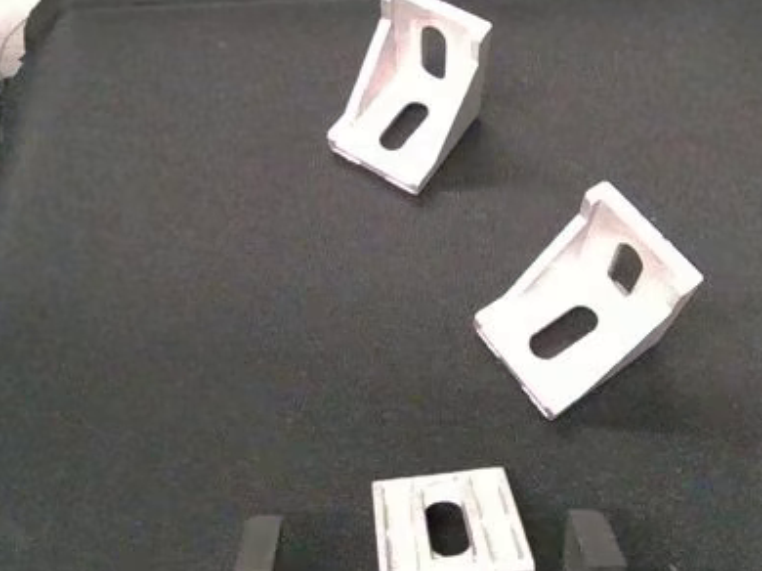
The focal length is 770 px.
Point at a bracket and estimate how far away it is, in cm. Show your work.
Location: (415, 102)
Edge pixels: (383, 176), (447, 4)
Span in the image = √((447 − 383)² + (176 − 4)²) = 184 px
Real span ≈ 5.5 cm
Distance = focal length × real span ÷ span in the image = 770 × 5.5 ÷ 184 = 23.0 cm
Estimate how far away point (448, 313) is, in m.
0.227
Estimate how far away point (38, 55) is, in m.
0.285
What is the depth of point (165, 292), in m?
0.235
